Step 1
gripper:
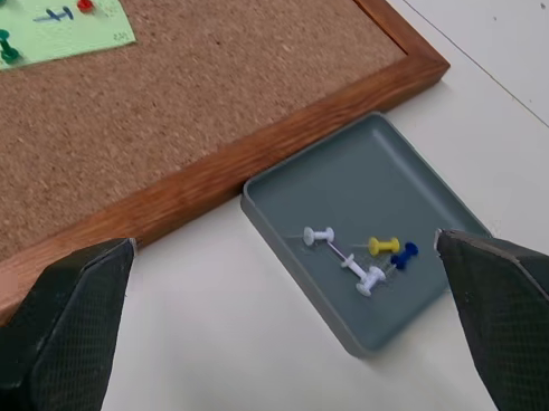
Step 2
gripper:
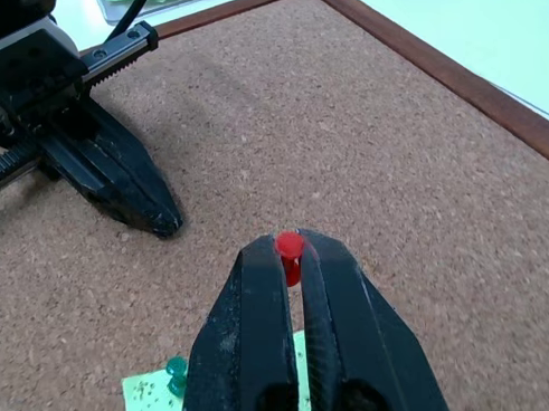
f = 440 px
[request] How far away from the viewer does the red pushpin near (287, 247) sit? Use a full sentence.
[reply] Looking through the camera, the red pushpin near (287, 247) is about 9.4 cm away.
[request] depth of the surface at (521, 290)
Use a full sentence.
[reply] From the viewpoint of this photo, the surface at (521, 290) is 16.0 cm away.
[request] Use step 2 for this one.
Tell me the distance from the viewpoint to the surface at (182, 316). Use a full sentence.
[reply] Judging by eye, the surface at (182, 316) is 16.2 cm from the camera.
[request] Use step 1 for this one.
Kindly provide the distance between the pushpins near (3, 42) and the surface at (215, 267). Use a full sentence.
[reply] The pushpins near (3, 42) and the surface at (215, 267) sit about 13.7 cm from each other.
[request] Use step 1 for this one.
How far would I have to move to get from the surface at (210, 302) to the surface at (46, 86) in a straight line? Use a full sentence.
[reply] The surface at (46, 86) lies at a distance from the surface at (210, 302) of about 12.2 cm.
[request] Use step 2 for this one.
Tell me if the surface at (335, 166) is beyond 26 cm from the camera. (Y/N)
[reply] N
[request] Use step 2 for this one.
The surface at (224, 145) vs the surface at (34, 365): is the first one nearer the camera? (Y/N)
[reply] N
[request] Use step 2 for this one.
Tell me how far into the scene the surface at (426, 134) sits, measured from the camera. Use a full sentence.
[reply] The image puts the surface at (426, 134) at a depth of 21.5 cm.
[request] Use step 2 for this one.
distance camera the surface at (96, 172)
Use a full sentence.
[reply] The distance between the lens and the surface at (96, 172) is 18.0 cm.
